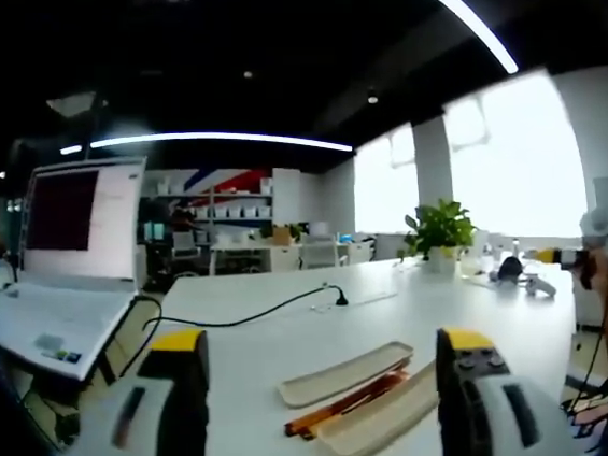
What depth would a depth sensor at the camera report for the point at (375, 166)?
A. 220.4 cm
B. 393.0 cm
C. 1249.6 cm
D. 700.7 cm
B
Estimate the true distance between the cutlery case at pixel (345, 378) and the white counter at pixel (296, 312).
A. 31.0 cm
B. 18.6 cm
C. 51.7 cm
A
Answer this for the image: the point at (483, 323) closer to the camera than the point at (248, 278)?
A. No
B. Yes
B
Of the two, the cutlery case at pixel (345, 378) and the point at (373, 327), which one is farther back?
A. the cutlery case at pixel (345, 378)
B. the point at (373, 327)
B
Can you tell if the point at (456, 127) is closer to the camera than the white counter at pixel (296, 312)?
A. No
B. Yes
A
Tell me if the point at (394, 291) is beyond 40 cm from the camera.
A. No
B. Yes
B
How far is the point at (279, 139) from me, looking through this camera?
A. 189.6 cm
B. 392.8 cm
B
